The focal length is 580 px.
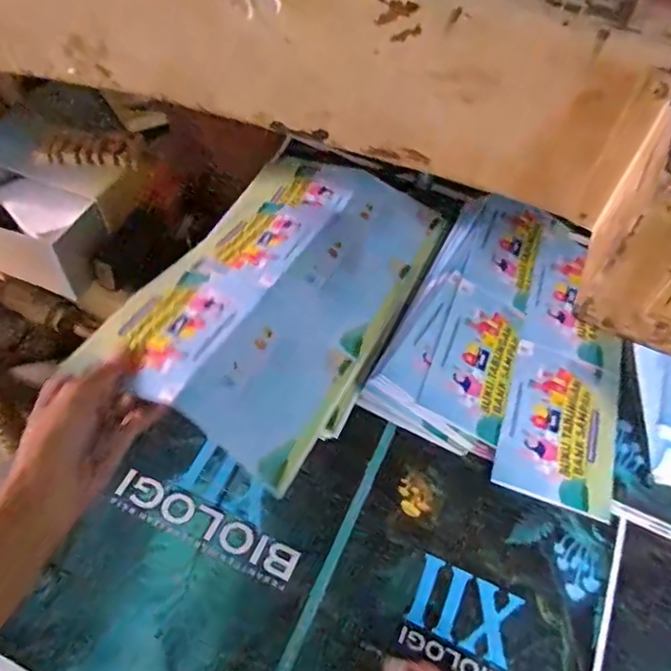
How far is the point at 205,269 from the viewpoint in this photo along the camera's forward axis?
55.2 centimetres

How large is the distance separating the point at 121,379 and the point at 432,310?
294 millimetres

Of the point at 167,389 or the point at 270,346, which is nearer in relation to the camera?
the point at 167,389

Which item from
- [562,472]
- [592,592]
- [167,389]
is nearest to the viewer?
[167,389]

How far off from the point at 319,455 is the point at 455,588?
0.510 ft

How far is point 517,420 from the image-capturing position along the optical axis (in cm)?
54.7

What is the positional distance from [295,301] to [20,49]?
0.401 metres

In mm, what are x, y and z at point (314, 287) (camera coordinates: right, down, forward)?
(-20, -45, 557)

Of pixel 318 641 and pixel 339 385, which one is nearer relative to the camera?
pixel 318 641

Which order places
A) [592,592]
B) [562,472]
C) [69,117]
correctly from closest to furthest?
[592,592] < [562,472] < [69,117]

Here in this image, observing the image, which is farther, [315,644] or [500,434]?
[500,434]

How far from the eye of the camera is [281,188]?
2.211ft

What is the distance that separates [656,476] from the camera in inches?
20.51

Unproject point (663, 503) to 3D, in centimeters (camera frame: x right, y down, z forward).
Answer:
(29.7, 15.2, 52.8)

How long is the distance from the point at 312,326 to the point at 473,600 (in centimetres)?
26.4

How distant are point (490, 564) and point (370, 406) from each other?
0.165 metres

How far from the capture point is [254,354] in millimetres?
477

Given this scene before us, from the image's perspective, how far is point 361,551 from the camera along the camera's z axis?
484 mm

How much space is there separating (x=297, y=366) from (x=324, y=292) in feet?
0.312

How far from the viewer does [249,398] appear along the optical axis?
0.455 m

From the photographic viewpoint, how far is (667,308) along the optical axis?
0.365 meters

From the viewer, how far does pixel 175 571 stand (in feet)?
1.526

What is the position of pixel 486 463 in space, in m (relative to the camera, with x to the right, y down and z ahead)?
(0.136, 0.115, 0.527)
